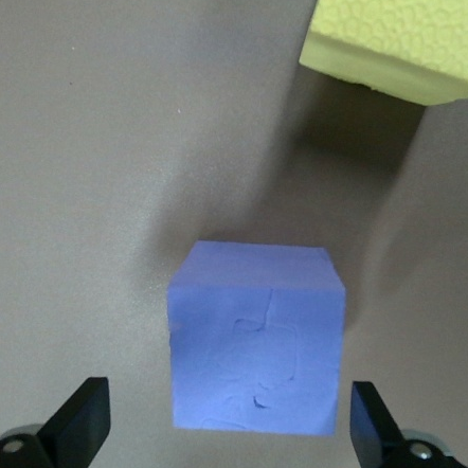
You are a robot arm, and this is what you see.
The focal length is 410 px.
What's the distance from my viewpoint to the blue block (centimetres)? About 14.4 centimeters.
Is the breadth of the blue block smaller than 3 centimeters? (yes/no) No.
